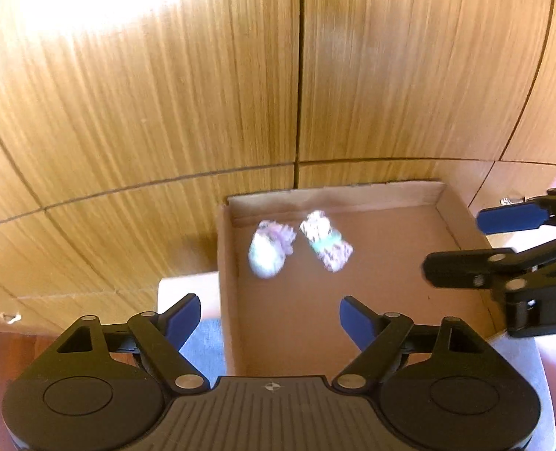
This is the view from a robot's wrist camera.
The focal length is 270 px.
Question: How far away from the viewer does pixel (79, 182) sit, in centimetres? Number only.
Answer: 26.7

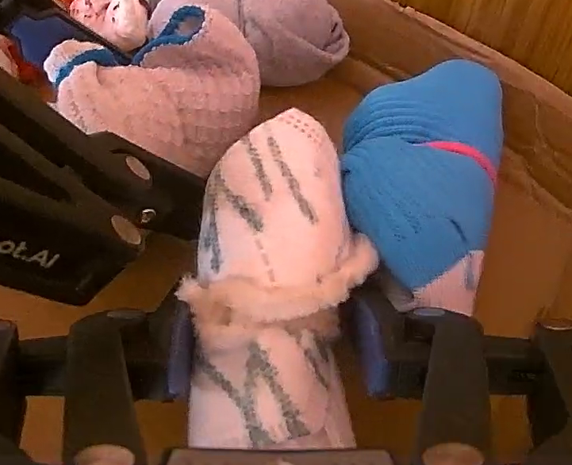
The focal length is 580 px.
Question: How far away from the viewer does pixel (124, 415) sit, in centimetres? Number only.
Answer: 6.7

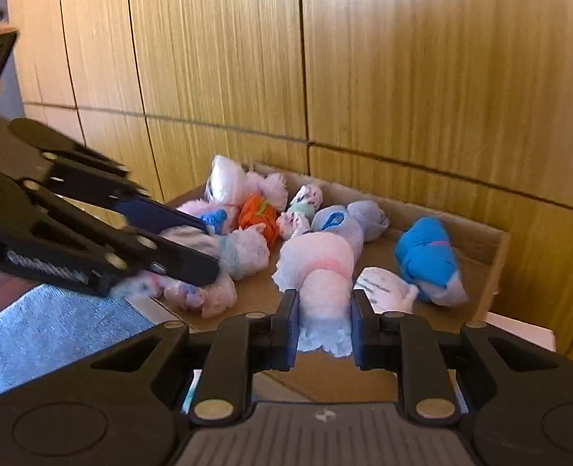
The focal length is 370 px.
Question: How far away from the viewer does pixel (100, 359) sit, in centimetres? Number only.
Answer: 7.1

